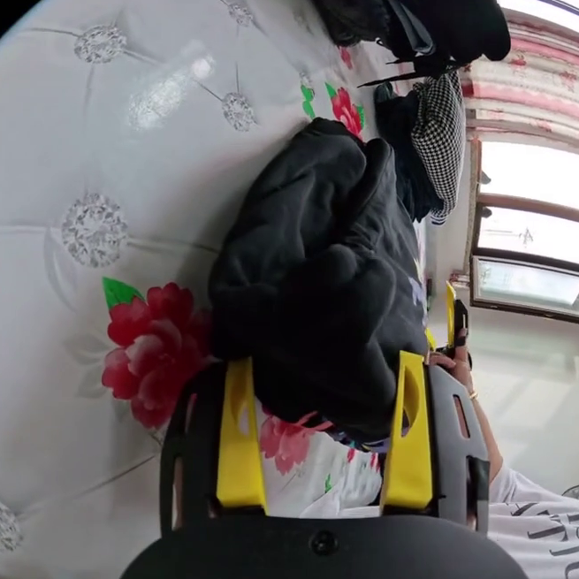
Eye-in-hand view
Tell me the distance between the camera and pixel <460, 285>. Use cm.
197.2

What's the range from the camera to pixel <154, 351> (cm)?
11.9

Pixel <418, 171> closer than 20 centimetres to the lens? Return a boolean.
False

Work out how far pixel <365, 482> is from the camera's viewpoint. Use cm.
50.9

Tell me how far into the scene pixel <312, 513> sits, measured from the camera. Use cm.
24.1

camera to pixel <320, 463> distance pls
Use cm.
27.7

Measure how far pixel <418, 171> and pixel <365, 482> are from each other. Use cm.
83.5

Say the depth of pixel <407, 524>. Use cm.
3.4

